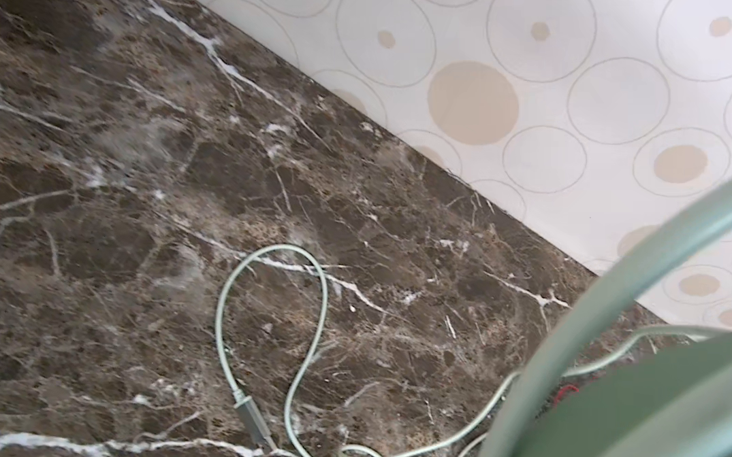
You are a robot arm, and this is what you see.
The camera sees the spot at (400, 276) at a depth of 20.3 in.
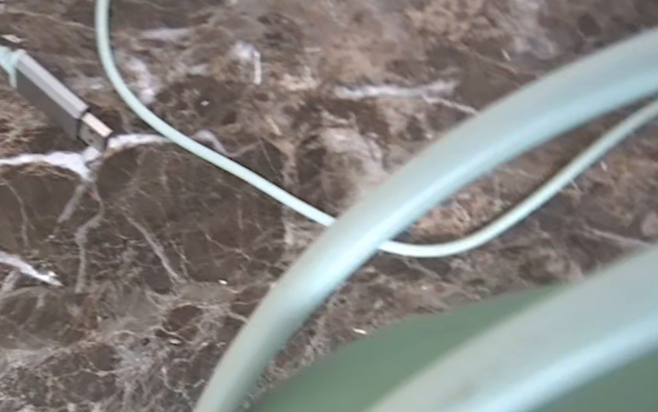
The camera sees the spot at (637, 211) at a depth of 10.1 in.
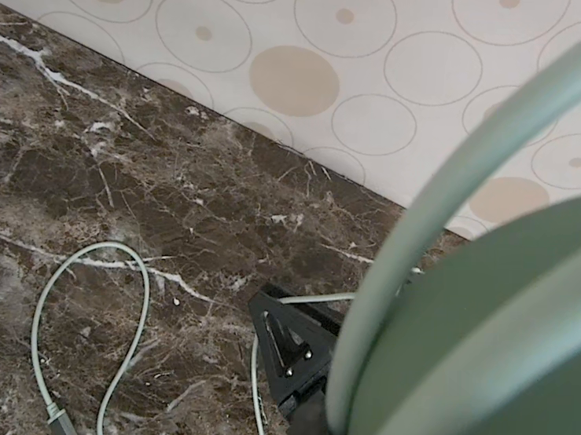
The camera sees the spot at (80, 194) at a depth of 21.4 in.
